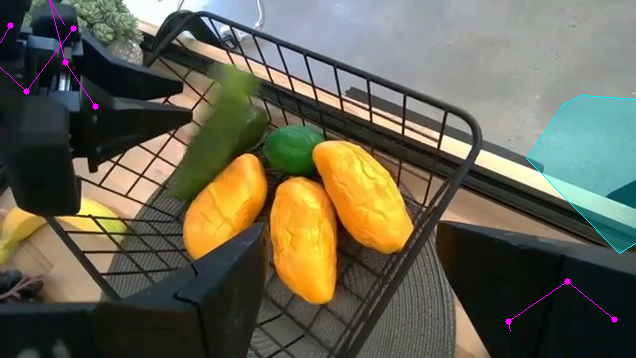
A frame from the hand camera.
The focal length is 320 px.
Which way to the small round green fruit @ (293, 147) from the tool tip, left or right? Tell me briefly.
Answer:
left
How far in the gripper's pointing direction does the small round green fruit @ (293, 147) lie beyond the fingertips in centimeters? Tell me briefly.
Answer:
Approximately 20.6 centimetres.
